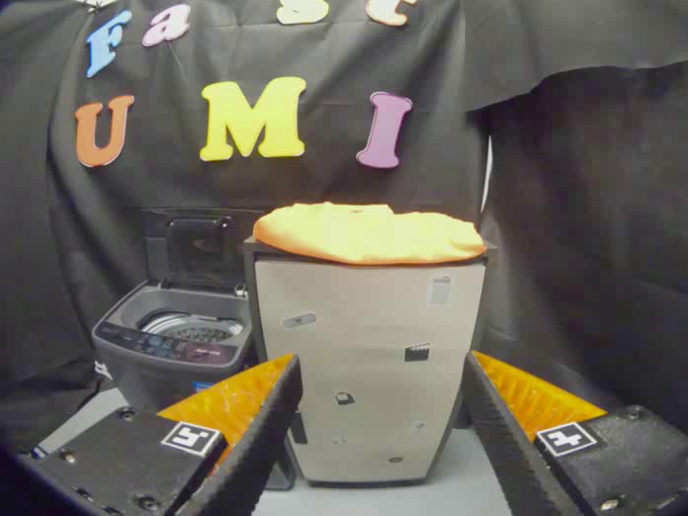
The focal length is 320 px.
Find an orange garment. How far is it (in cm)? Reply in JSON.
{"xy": [345, 233], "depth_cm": 46.2}
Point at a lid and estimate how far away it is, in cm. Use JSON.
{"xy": [196, 236], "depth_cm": 67.8}
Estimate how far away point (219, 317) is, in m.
0.712
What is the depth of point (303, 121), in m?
0.938
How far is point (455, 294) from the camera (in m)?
0.451
